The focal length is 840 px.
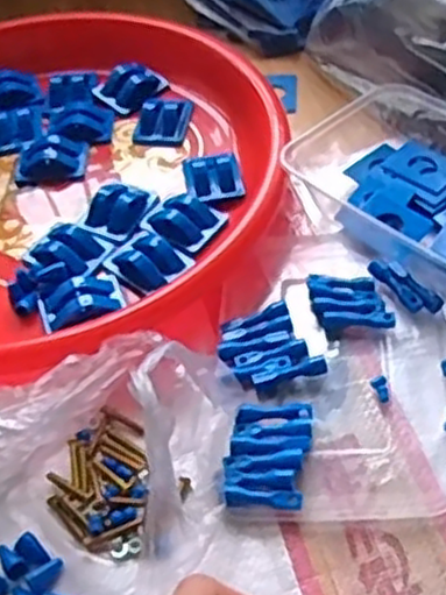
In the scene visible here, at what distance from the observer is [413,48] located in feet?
1.650

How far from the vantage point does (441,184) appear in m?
0.488

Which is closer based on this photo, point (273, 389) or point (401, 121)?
point (273, 389)

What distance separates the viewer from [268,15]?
1.999ft

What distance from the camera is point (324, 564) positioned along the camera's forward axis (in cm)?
36.6

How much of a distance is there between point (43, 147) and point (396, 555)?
33.2 centimetres

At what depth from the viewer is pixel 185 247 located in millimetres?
480

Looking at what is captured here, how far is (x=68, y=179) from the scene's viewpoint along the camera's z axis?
1.766 feet

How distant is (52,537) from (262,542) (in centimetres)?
9.2

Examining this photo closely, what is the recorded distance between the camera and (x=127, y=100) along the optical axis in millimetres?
583

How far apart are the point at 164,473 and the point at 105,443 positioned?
0.231 ft

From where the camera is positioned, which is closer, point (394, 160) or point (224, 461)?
point (224, 461)

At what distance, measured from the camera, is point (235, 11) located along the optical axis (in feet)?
2.012

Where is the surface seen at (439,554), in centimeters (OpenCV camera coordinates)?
(9.2, 10.9, 36.1)

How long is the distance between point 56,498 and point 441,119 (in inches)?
12.18

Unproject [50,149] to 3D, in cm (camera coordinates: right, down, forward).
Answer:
(-10.9, -9.5, 54.0)

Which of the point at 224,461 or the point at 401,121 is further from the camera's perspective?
the point at 401,121

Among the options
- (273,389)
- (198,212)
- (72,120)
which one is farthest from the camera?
(72,120)

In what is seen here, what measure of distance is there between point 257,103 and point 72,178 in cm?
12.7

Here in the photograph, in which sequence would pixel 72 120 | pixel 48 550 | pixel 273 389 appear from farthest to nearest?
pixel 72 120, pixel 273 389, pixel 48 550

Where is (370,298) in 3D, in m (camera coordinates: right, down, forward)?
(0.079, 0.001, 0.445)

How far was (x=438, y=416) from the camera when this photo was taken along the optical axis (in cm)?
39.8
